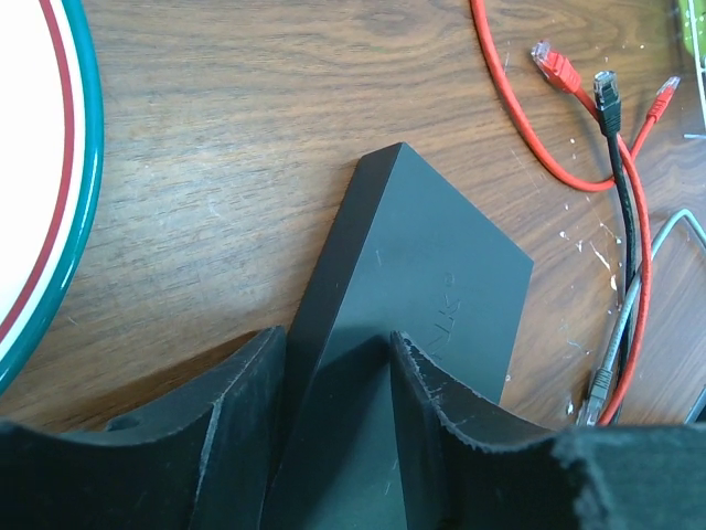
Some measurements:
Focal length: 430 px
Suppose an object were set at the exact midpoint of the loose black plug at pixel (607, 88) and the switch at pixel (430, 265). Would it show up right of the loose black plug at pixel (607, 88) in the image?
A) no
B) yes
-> A)
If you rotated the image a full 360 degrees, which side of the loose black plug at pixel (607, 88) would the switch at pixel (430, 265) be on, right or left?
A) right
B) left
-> B)
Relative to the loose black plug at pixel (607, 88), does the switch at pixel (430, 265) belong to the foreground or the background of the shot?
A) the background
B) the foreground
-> B)
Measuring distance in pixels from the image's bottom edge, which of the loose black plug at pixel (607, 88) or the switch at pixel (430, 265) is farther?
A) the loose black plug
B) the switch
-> A)
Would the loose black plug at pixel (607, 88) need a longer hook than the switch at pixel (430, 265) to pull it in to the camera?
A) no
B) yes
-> B)
